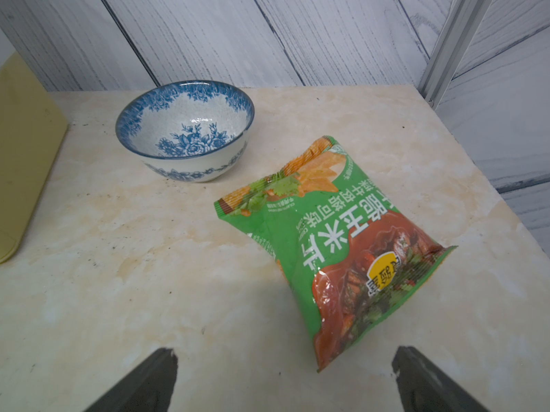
Operator: I'd like the distance from the camera to point [485, 211]. In millimeters, please.
Robot: Around 212 mm
Operator: I'd like the distance from the camera to point [114, 363]. In millimeters, please.
Robot: Around 146 mm
Operator: I'd like the distance from the camera to point [154, 149]. In millimeters, please.
Robot: Around 233 mm
Operator: I'd like the distance from the camera to point [102, 380]. In millimeters, please.
Robot: Around 141 mm
